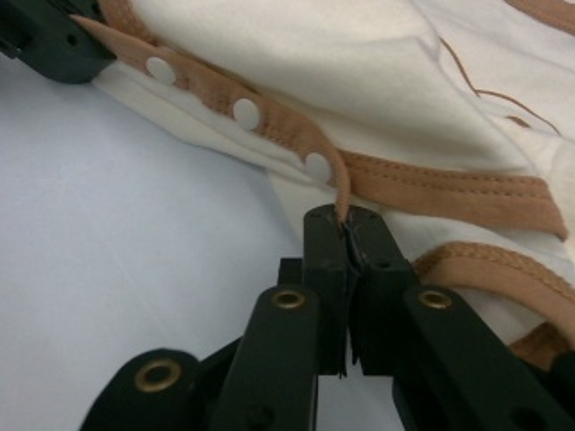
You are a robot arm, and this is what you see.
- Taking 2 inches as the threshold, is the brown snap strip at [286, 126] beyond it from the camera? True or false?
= true
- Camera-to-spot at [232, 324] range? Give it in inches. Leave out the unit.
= 4.2
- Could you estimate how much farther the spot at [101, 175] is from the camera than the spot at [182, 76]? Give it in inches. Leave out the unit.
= 1.0
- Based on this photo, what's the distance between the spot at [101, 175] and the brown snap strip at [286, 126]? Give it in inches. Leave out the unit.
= 2.4
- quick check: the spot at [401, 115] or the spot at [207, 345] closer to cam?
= spot at [401, 115]
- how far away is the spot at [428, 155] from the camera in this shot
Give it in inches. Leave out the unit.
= 3.3
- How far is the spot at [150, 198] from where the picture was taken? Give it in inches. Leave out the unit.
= 4.6
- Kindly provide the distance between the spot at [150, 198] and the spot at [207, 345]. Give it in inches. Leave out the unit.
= 1.8
